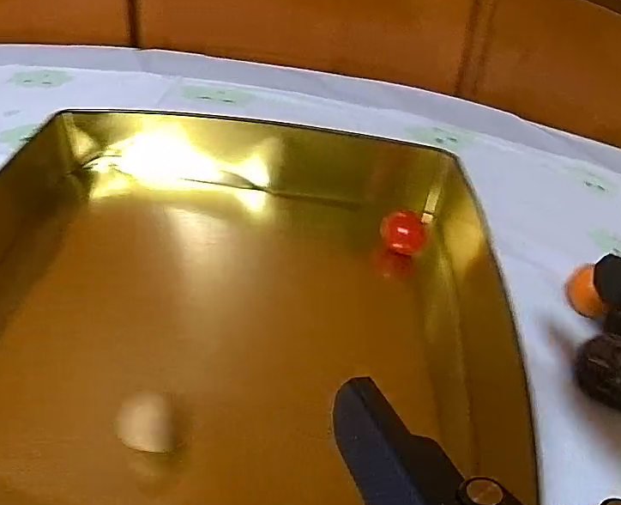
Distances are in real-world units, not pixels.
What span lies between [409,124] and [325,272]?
0.22 meters

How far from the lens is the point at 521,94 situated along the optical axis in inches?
21.73

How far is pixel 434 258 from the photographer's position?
1.116 feet

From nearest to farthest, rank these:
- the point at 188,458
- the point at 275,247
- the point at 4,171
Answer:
the point at 188,458 < the point at 4,171 < the point at 275,247

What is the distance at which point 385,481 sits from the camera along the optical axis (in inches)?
3.59

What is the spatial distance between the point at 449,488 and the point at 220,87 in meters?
0.46

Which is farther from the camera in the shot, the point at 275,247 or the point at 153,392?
the point at 275,247

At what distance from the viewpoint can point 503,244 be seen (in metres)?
0.37

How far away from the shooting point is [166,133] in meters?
0.34

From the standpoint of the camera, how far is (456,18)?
1.667 ft

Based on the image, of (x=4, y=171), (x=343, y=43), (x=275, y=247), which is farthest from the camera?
(x=343, y=43)

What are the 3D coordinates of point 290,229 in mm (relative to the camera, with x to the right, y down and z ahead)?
(-13, -14, 338)

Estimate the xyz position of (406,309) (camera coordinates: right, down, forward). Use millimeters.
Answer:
(57, 33, 304)

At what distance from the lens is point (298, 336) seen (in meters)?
0.28

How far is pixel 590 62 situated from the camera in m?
0.51

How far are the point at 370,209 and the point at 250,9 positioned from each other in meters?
0.30

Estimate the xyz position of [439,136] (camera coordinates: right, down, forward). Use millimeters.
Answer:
(123, -104, 472)

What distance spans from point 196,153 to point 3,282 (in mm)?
155

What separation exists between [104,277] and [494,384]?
0.22 m

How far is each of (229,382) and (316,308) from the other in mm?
69

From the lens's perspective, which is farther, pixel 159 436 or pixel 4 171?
pixel 4 171

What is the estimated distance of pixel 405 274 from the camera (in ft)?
1.07
